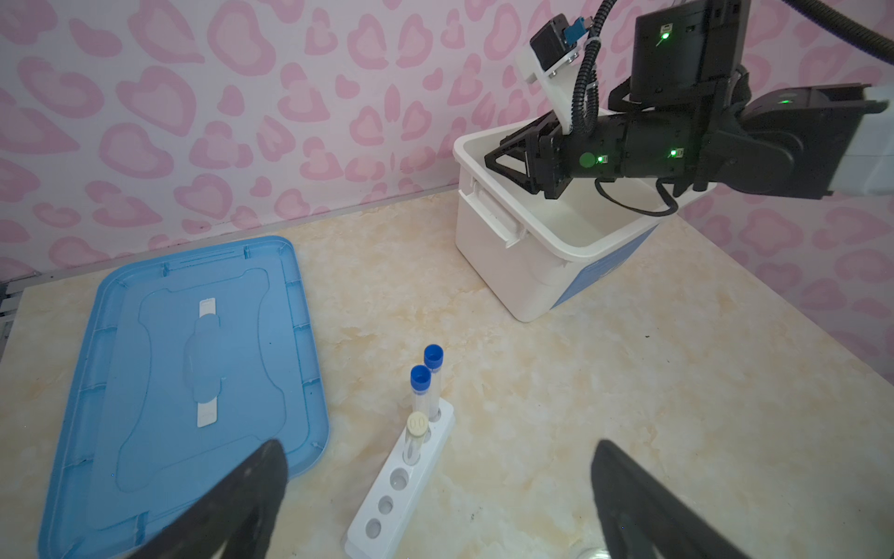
Given the white six-hole rack at (387, 502) and the big white bin at (508, 272), the object more distant from the gripper's fingertips is the big white bin.
Vertical direction of the big white bin at (508, 272) from the white-capped test tube at (416, 426) in the frame: up
depth from camera, the big white bin at (508, 272) vs the white-capped test tube at (416, 426): farther
From the white-capped test tube at (416, 426), the jaws are off to the right as seen in the photo.
